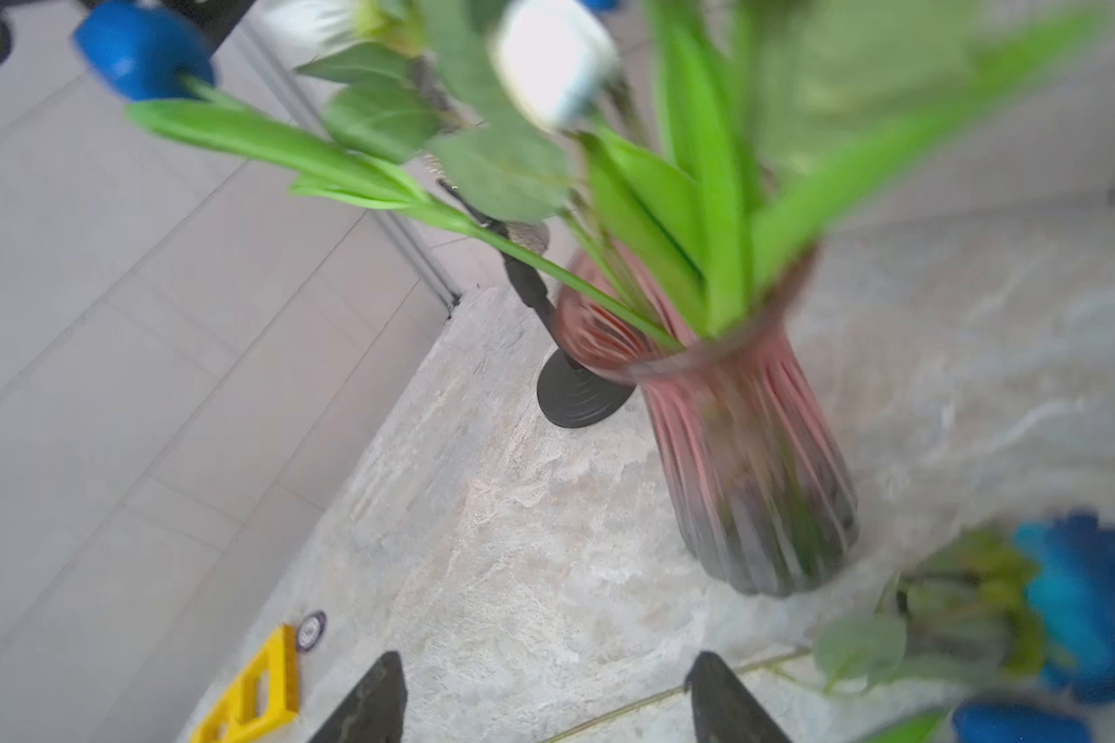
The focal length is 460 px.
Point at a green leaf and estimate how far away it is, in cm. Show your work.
Position in the image: (382, 121)
Edges: (347, 88), (414, 154)
Size in the image = sqrt((414 - 347)**2 + (154 - 88)**2) = 94 px
Actual size ~ 3.5 cm
Distance = focal length * actual size / size in the image = 460 * 3.5 / 94 = 17.1 cm
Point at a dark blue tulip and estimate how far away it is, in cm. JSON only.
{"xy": [140, 45], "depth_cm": 16.3}
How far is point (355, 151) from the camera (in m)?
0.179
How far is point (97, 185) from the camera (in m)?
0.481
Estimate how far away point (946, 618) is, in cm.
21.5
